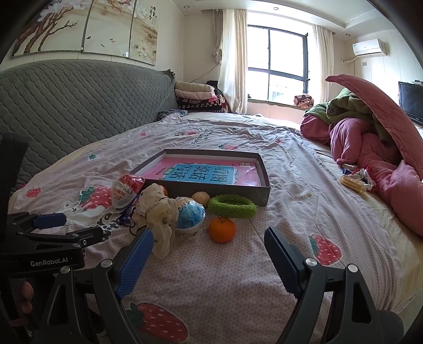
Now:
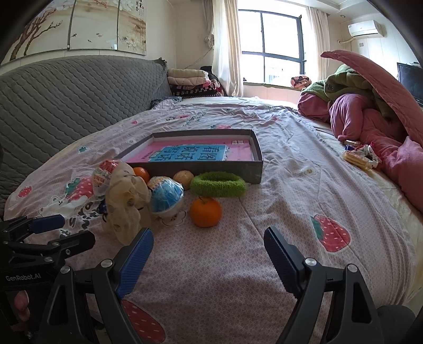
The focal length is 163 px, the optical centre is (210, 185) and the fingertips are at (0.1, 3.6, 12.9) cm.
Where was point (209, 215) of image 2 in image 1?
[226, 232]
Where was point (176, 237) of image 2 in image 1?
[197, 250]
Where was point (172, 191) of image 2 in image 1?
[197, 211]
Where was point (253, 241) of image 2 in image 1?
[261, 255]
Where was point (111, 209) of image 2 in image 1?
[150, 226]
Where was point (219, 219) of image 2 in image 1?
[233, 236]
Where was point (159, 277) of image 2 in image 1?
[185, 284]
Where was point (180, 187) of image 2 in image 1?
[202, 208]
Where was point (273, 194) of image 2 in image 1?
[277, 216]
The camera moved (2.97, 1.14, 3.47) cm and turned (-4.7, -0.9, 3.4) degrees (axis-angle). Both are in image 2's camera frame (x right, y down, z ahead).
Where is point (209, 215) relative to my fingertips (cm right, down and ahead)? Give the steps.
Match in image 1: (226, 232)
Lens distortion: small
Without the rotation = (226, 232) rotated by (4.7, 0.9, -3.4) degrees = (231, 217)
Shift in x = 231 - 209 = 22 px
Pixels from centre = 231 - 210 = 21 px
Depth = (focal length * move right - pixels from centre * move ahead) / shift = (163 * 2.97 - 21 * 3.47) / 22 = (484.11 - 72.87) / 22 = 411.24 / 22 = 18.7 cm
Right of the camera = (x - centre x) * depth / focal length = (209 - 210) * 18.7 / 163 = -0.1 cm
Down from the camera = (y - centre y) * depth / focal length = (215 - 185) * 18.7 / 163 = 3.4 cm
Offset = (right, down, depth) - fingertips = (-0.1, 3.4, 18.7) - (0.1, 3.6, 12.9) = (-0.2, -0.2, 5.8) cm
Would closing now pinch that exact spot? no
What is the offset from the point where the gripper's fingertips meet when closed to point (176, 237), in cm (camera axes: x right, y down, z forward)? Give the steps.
Match in image 1: (197, 250)
Lens distortion: small
Without the rotation = (197, 250) rotated by (4.7, 0.9, -3.4) degrees = (203, 235)
Shift in x = 203 - 176 = 27 px
Pixels from centre = 203 - 210 = -7 px
Depth = (focal length * move right - pixels from centre * move ahead) / shift = (163 * 2.97 - (-7) * 3.47) / 27 = (484.11 - (-24.29)) / 27 = 508.4 / 27 = 18.8 cm
Right of the camera ≈ -4.1 cm
Down from the camera ≈ 6.4 cm
Offset = (right, down, depth) - fingertips = (-4.1, 6.4, 18.8) - (0.1, 3.6, 12.9) = (-4.2, 2.8, 5.9) cm
Would closing now pinch that exact spot? no
